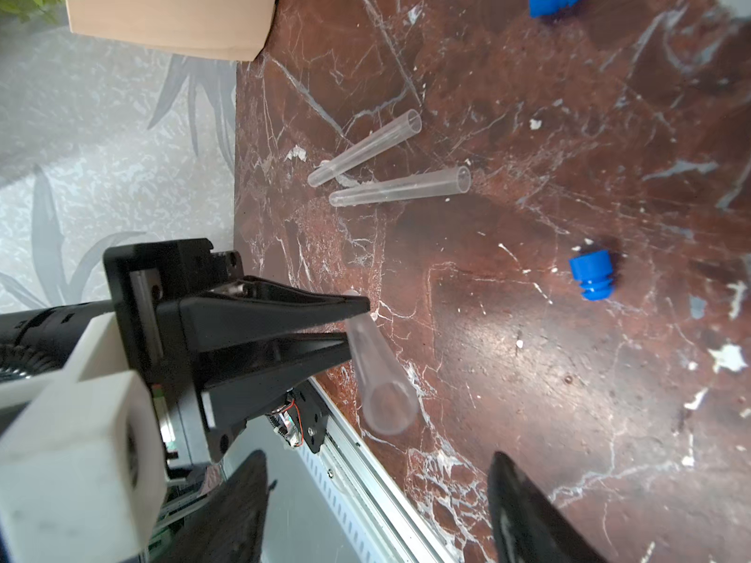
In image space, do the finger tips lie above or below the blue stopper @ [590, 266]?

Below.

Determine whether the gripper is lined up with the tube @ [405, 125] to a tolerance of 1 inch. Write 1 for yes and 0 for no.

0

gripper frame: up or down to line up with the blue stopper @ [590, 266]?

Up.

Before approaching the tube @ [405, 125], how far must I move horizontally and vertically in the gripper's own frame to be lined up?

2.0 centimetres right / 8.1 centimetres up.

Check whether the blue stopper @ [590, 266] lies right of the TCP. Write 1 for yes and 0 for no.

1

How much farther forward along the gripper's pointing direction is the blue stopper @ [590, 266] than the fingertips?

About 7.1 centimetres.

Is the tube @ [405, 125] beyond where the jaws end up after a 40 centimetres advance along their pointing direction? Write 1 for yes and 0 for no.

0

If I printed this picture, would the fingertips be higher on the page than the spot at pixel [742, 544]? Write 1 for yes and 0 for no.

1.

